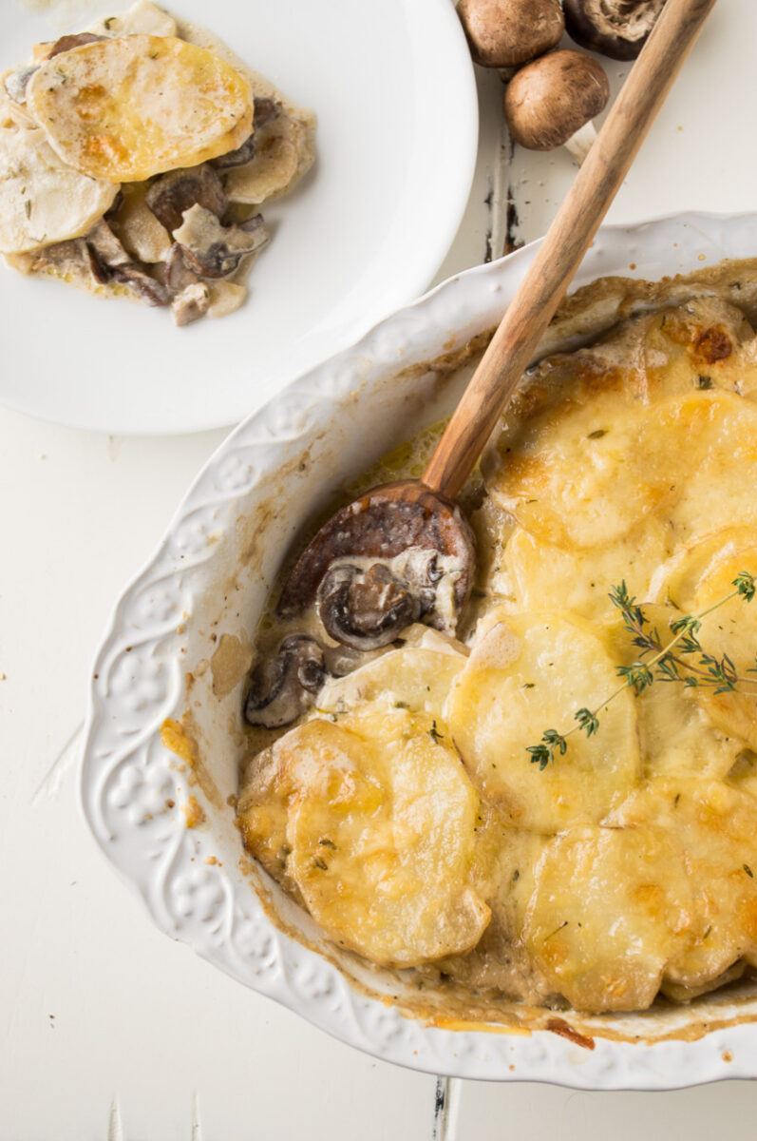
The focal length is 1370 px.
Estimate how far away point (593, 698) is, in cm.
34.9
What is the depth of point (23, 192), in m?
0.442
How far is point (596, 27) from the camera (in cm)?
42.5
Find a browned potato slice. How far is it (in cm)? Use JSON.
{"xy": [371, 833], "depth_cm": 35.1}
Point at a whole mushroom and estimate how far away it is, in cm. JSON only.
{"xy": [557, 102], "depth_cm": 41.5}
